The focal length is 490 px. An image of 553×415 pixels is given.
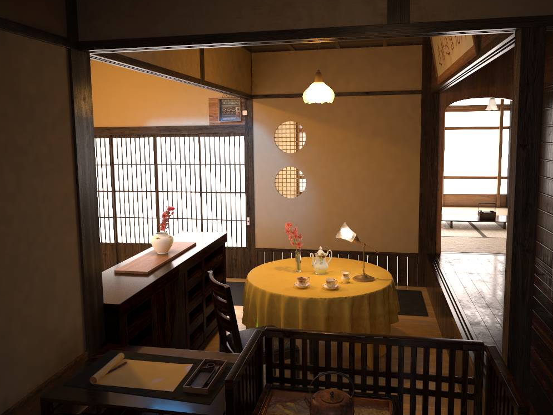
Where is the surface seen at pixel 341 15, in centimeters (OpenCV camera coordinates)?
(32, -94, 238)

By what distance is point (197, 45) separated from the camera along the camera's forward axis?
2557mm

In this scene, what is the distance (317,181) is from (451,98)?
6.36 feet

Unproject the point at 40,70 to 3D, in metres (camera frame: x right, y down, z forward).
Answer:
(-1.16, -0.67, 2.40)

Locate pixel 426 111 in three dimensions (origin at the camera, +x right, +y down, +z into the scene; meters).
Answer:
(1.84, -1.18, 6.04)

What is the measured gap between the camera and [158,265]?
3.77 meters

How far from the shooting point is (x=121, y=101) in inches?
268

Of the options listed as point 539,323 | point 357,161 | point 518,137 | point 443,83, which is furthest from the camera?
point 357,161

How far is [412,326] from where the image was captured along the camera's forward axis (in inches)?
200

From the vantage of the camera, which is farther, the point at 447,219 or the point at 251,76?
the point at 447,219

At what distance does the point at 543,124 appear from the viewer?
560cm

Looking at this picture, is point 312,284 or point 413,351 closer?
point 413,351

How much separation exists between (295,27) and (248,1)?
279 millimetres

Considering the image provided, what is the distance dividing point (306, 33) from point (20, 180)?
153 cm

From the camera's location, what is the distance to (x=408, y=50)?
5.98 m

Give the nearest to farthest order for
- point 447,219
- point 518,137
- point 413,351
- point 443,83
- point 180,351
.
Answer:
point 518,137 → point 413,351 → point 180,351 → point 443,83 → point 447,219

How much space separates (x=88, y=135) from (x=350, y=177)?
13.4 feet

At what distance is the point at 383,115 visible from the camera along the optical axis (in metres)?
6.15

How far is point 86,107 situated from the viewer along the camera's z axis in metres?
2.76

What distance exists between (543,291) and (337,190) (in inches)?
104

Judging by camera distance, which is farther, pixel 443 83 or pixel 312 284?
pixel 443 83

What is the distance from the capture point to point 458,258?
6.05m

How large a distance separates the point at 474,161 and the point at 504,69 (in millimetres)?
8686
